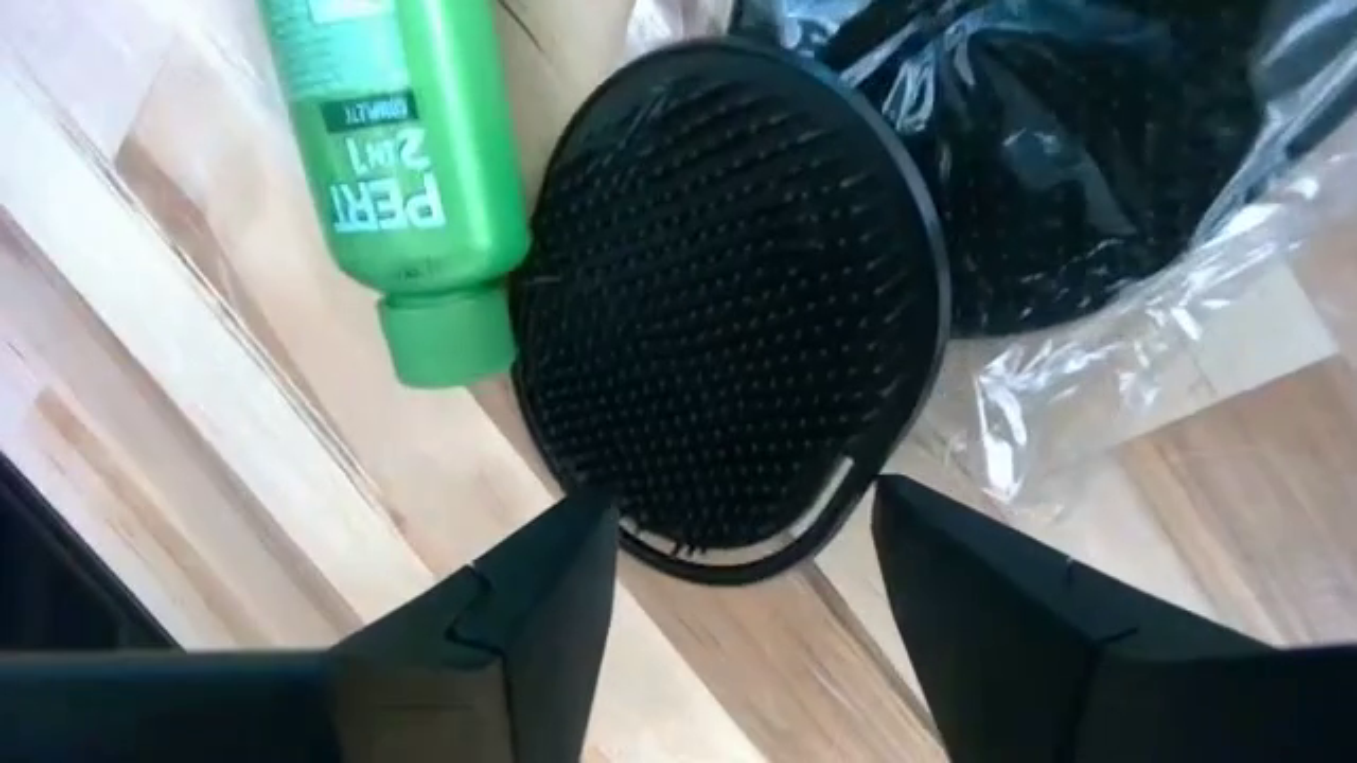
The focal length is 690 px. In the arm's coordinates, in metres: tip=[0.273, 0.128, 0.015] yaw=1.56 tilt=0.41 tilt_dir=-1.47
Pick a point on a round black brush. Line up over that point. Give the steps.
Round black brush: pixel (730, 318)
Where the gripper would land: (762, 491)
Offset right in the picture ≈ -0.007 m
Offset up in the picture ≈ 0.027 m
Picture right, in the arm's axes = (cos(yaw), sin(yaw)) = (cos(1.56), sin(1.56)) = (0.011, 1.000)
Picture up, in the arm's axes = (-sin(yaw), cos(yaw)) = (-1.000, 0.011)
Move = offset right · picture right + offset up · picture up = -0.007 · (0.011, 1.000) + 0.027 · (-1.000, 0.011) = (-0.027, -0.007) m
Target = tip + move = (0.273, 0.128) + (-0.027, -0.007) = (0.246, 0.121) m
Length of the move = √((-0.027)² + (-0.007)²) = 0.028 m
Lined up to begin with (within 0.02 m)? 0.028 ≥ 0.02, so no
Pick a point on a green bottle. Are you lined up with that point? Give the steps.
Green bottle: pixel (414, 181)
Where the gripper would land: (762, 491)
Offset right in the picture ≈ -0.056 m
Offset up in the picture ≈ 0.046 m
Picture right, in the arm's axes = (cos(yaw), sin(yaw)) = (cos(1.56), sin(1.56)) = (0.011, 1.000)
Picture up, in the arm's axes = (-sin(yaw), cos(yaw)) = (-1.000, 0.011)
Move = offset right · picture right + offset up · picture up = -0.056 · (0.011, 1.000) + 0.046 · (-1.000, 0.011) = (-0.047, -0.055) m
Target = tip + move = (0.273, 0.128) + (-0.047, -0.055) = (0.226, 0.073) m
Length of the move = √((-0.047)² + (-0.055)²) = 0.072 m
Lined up (within 0.02 m)? 0.072 ≥ 0.02, so no
